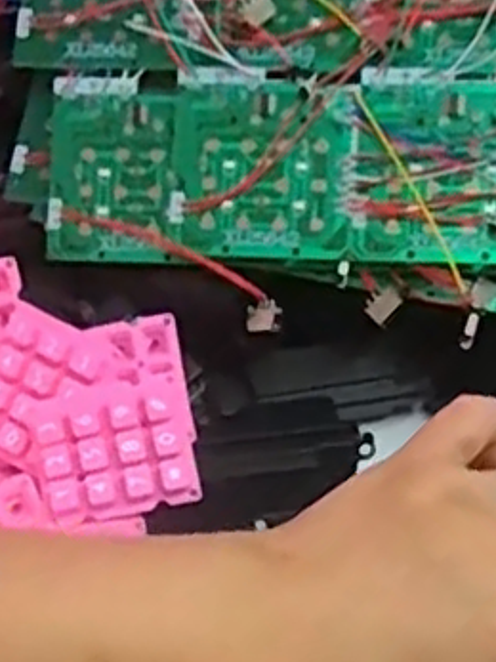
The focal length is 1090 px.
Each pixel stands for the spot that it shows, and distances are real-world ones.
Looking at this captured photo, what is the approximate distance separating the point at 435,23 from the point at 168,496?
8.36 inches

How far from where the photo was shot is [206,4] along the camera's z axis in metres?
0.47

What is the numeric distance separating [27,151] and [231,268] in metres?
0.10

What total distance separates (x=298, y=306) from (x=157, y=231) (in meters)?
0.07

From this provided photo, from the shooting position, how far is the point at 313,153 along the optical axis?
44.4 centimetres

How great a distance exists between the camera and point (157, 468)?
41.3cm

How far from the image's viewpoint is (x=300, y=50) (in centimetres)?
45.7

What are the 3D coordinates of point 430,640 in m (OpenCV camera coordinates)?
(0.053, 0.089, 0.306)

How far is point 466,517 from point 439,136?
0.551ft

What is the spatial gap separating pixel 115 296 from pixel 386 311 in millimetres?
113

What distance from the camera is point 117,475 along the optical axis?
1.349 ft

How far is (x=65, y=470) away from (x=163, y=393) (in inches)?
1.86

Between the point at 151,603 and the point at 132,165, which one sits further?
the point at 132,165

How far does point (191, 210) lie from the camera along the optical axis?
17.65 inches

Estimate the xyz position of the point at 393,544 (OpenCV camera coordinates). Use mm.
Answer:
(43, 63, 319)

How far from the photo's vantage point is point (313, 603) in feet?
1.01

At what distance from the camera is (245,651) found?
299mm

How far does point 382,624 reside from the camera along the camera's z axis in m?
0.31

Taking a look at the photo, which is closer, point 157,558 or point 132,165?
point 157,558

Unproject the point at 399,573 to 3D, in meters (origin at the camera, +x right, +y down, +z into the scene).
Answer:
(0.045, 0.071, 0.314)
